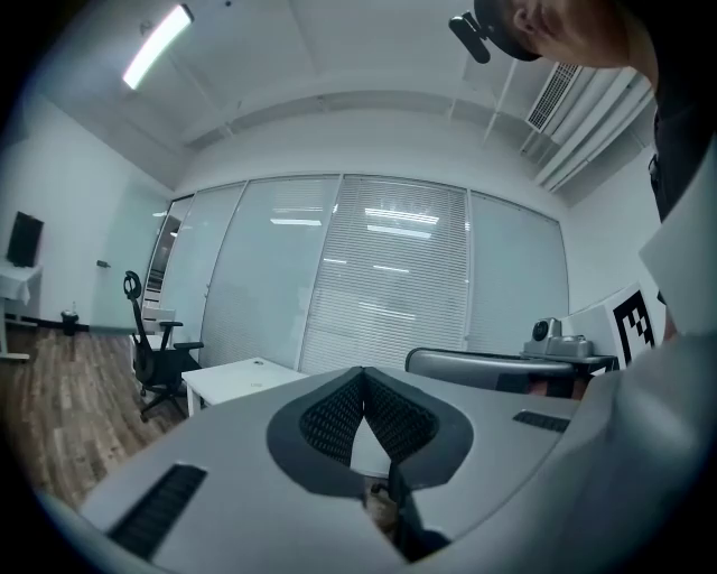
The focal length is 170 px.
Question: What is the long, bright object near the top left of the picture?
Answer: It is a ceiling light that is switched on.

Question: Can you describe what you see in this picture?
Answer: A fisheye view shows an office with glass partition walls, blinds, a wood-look floor, a black chair and white tables, with a person in a dark cap at the upper right and gripper fingers in the foreground.

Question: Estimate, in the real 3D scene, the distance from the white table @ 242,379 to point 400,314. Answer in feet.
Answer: 3.3

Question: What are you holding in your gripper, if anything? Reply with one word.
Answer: Nothing

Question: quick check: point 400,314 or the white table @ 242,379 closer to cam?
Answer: white table @ 242,379

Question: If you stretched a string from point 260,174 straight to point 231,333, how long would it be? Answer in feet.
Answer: 5.3

